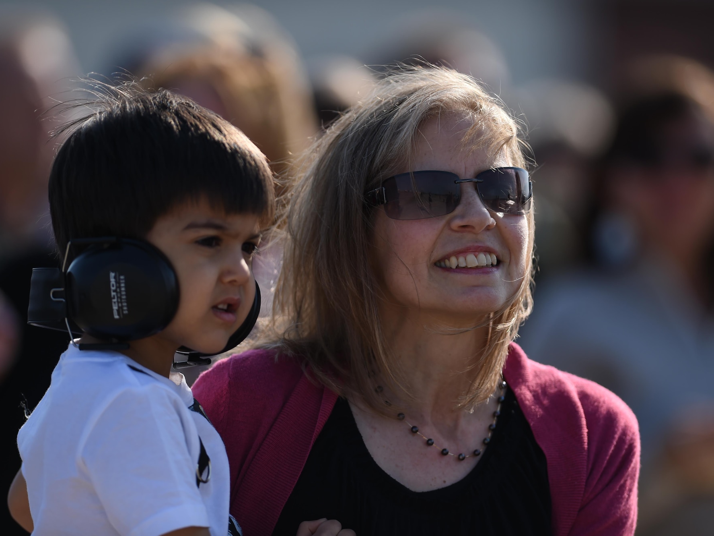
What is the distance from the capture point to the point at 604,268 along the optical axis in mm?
8230

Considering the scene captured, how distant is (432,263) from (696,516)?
3.65 metres

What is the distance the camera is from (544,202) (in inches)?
405

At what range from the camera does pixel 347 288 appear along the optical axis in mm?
4523

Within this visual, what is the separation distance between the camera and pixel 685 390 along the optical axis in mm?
7531

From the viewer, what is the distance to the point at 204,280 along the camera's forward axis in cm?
333

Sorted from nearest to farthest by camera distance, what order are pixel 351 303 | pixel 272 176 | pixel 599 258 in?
pixel 272 176
pixel 351 303
pixel 599 258

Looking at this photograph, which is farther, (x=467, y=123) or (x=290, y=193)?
(x=290, y=193)

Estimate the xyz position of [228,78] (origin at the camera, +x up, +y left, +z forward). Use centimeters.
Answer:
(82, 56, 680)

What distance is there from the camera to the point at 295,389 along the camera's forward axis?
171 inches

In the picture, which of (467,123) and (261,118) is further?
(261,118)

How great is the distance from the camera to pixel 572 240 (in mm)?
9292

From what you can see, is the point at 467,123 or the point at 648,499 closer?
the point at 467,123

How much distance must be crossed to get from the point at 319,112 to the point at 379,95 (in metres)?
4.03

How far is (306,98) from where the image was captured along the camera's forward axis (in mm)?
9038

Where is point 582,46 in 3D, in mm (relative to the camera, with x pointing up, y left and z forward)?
(3678, -3751, 25994)

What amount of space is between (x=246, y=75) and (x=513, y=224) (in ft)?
9.60

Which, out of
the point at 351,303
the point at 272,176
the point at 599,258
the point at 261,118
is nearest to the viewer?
the point at 272,176

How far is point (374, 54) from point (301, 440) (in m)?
16.5

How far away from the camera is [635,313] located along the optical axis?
7859mm

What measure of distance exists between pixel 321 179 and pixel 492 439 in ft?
3.09

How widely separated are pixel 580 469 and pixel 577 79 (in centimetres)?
2178

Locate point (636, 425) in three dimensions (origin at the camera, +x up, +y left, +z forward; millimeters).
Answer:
(-473, -837, 4690)
